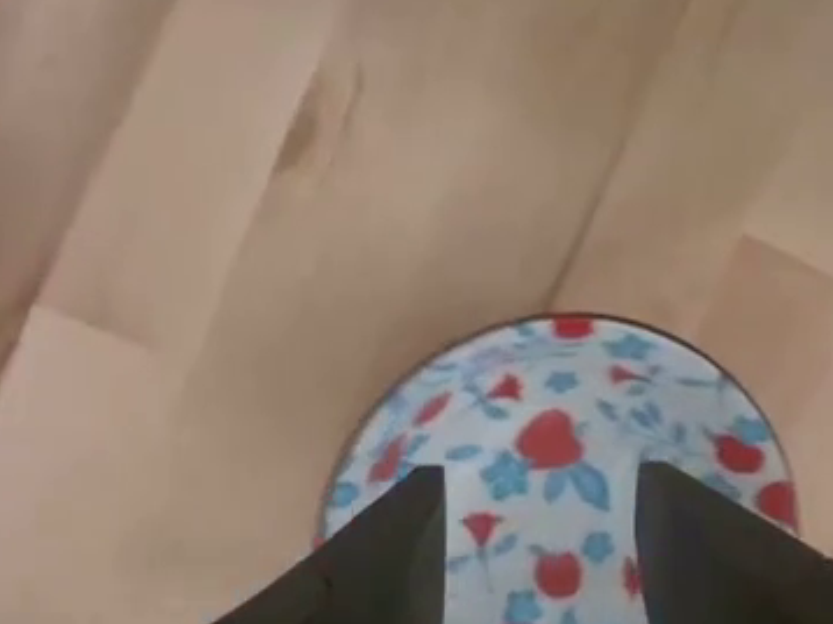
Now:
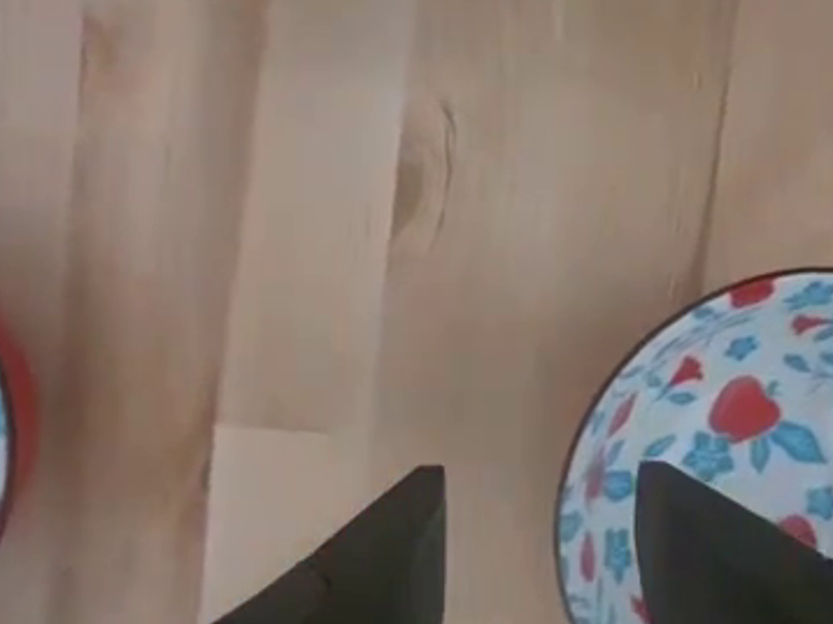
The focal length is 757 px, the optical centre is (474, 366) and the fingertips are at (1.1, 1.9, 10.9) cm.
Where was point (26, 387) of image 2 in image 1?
out of view
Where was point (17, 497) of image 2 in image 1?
out of view
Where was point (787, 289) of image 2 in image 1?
[606, 334]
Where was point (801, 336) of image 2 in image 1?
[616, 386]
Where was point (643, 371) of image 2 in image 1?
[459, 370]
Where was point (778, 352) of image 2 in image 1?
[593, 395]
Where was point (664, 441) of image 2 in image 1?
[469, 449]
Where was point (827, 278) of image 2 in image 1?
[642, 334]
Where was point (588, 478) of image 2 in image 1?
[377, 456]
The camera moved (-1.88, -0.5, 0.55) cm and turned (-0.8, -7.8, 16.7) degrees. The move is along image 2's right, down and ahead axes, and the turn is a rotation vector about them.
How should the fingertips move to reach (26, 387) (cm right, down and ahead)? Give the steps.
In image 1: out of view, so can't triangulate
Estimated depth ≈ 20.7 cm
Right of the camera ≈ -12.4 cm
Down from the camera ≈ 0.6 cm
Offset = (right, down, depth) − fingertips = (-12.4, 0.6, 20.7) − (1.1, 1.9, 10.9) = (-13.5, -1.3, 9.8) cm
If I closed now, would that point be between the fingertips? no
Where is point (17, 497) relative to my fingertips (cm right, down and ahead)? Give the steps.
In image 1: out of view, so can't triangulate
Estimated depth ≈ 22.2 cm
Right of the camera = (x − centre x) × depth ÷ focal length = (17 − 474) × 22.2 ÷ 757 = -13.4 cm
Down from the camera = (y − centre y) × depth ÷ focal length = (497 − 366) × 22.2 ÷ 757 = 3.8 cm
Offset = (right, down, depth) − fingertips = (-13.4, 3.8, 22.2) − (1.1, 1.9, 10.9) = (-14.5, 1.9, 11.3) cm
If I closed now, would that point be between the fingertips? no
